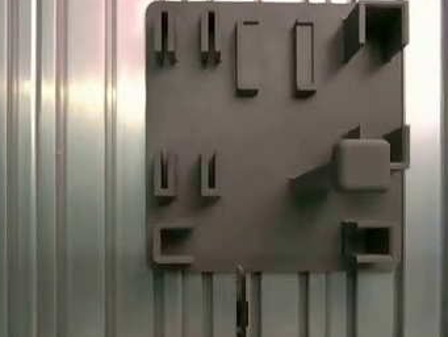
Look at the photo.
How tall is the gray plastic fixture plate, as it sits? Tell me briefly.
It stands 5.7 in high.
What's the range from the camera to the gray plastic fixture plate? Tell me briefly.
About 16.5 in from the camera.
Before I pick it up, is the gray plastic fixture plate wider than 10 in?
nope
